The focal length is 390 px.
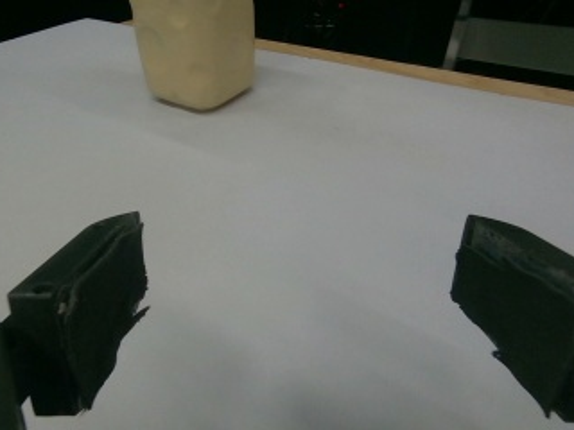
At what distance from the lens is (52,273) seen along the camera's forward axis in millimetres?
63

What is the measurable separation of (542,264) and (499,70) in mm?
1798

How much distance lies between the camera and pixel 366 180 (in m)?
0.27

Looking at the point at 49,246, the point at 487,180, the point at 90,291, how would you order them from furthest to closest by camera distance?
1. the point at 487,180
2. the point at 49,246
3. the point at 90,291

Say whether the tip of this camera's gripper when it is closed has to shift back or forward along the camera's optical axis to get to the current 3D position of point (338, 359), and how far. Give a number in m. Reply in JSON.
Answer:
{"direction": "forward", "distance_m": 0.053}

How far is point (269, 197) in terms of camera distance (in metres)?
0.25

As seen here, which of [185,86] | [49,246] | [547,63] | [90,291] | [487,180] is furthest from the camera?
[547,63]

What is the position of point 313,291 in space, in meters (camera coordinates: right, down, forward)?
(0.012, 0.037, 0.192)

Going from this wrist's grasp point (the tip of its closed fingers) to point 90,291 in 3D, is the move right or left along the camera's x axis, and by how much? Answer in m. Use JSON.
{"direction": "left", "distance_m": 0.035}

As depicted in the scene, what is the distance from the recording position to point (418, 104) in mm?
357

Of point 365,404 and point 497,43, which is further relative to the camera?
point 497,43

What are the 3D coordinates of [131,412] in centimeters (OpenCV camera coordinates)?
(-5.9, 7.6, 14.5)

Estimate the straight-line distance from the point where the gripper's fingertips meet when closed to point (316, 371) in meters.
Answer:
0.08

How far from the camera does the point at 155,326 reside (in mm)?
174

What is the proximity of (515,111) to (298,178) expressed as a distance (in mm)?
215

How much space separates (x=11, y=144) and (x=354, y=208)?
0.27 m

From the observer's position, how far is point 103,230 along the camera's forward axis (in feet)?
0.26

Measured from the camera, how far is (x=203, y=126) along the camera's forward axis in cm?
32.1

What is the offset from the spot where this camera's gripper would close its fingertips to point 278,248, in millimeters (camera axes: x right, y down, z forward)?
(-6, 12, 102)

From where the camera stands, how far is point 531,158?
29.0 cm

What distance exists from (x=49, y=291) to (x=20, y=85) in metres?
0.43

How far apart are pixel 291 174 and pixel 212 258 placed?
0.300ft

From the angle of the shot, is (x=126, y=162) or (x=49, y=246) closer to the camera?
(x=49, y=246)

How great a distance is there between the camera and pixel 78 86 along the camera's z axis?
1.265ft

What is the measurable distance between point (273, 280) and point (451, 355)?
0.279 feet

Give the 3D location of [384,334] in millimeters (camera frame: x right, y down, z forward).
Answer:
(43, 53, 175)

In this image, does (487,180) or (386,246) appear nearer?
(386,246)
